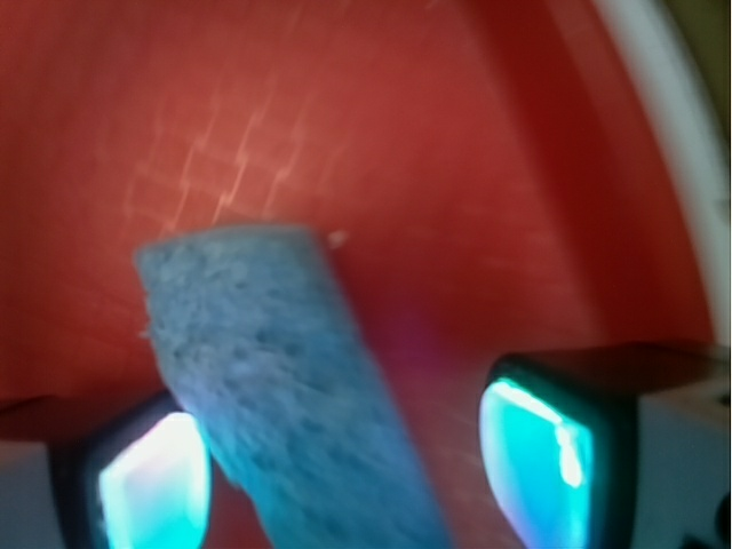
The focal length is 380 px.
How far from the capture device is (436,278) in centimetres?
9.3

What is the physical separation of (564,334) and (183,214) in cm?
9.9

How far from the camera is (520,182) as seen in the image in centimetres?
9.1

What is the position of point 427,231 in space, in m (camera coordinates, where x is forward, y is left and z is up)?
(0.093, -0.020, 0.012)

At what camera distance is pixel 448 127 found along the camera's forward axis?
92 millimetres

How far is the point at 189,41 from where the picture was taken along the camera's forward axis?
0.09m

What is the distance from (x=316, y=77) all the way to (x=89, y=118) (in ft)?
0.19

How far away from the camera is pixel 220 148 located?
0.301 ft

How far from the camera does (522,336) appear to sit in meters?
0.09

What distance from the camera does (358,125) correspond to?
0.09 meters

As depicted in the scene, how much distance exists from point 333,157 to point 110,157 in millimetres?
56

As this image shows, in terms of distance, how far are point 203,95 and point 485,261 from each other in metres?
0.08

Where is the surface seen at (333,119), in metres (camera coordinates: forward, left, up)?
(0.092, 0.004, 0.040)

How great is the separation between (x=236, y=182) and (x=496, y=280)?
0.225ft

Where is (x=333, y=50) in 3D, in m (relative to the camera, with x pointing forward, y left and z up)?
(0.091, 0.004, 0.057)

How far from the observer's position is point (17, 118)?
0.09 metres

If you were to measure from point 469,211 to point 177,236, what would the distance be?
72 millimetres

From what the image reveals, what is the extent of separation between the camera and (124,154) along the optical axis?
91 mm
